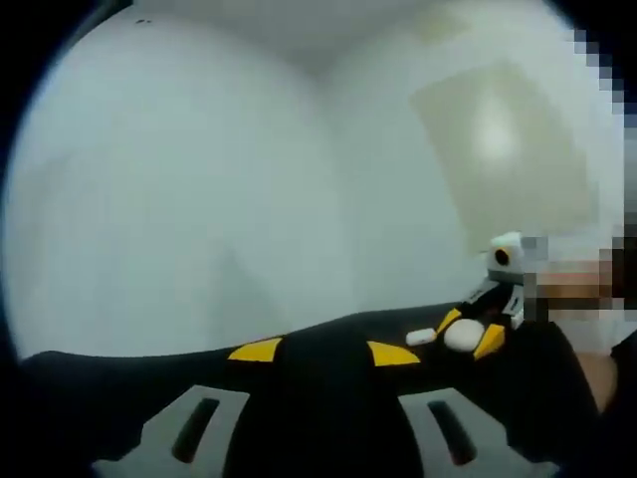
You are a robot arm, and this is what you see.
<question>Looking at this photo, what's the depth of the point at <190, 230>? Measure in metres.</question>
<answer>0.504 metres</answer>
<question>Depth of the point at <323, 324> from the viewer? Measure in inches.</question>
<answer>28.7 inches</answer>
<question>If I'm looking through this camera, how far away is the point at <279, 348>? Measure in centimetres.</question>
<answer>10.3 centimetres</answer>
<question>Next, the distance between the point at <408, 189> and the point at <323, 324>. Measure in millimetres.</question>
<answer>600 millimetres</answer>
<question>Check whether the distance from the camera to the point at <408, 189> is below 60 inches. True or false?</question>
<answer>true</answer>
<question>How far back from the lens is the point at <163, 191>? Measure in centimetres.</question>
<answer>45.7 centimetres</answer>
